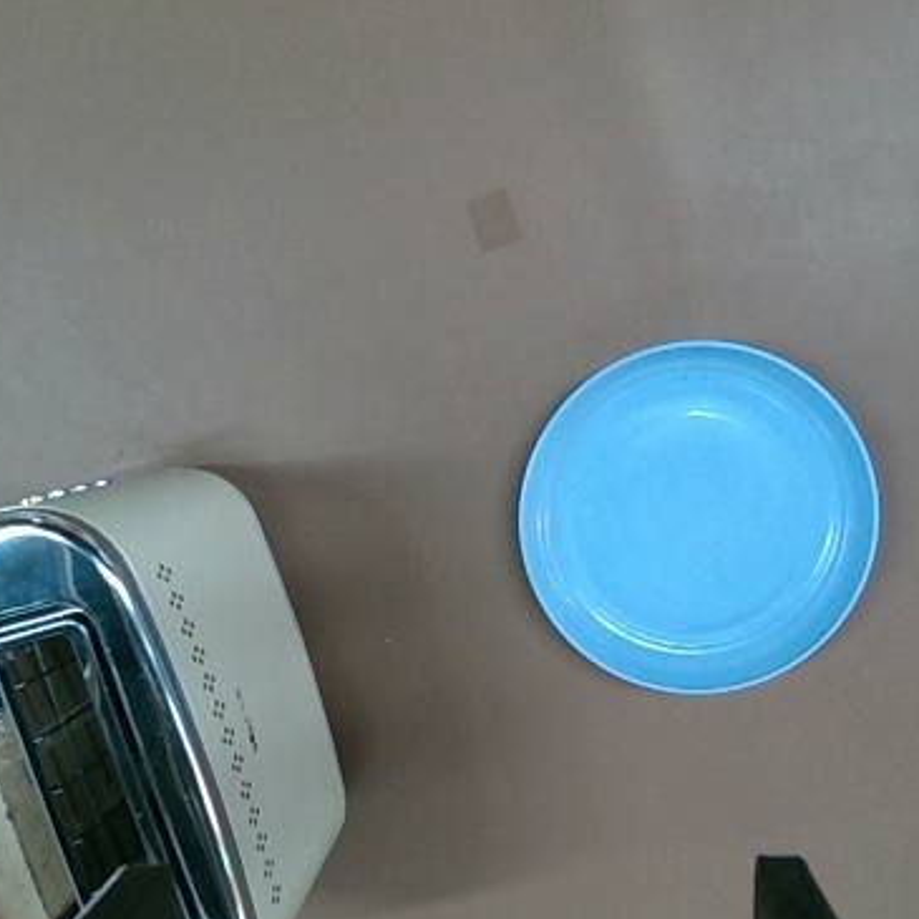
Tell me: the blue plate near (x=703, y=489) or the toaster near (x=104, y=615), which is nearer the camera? In the comparison between the blue plate near (x=703, y=489) and the toaster near (x=104, y=615), the closer to the camera is the toaster.
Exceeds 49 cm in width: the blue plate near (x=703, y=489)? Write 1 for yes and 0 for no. 0
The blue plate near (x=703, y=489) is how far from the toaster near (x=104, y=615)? The segment joining the toaster near (x=104, y=615) and the blue plate near (x=703, y=489) has a length of 0.320 m.
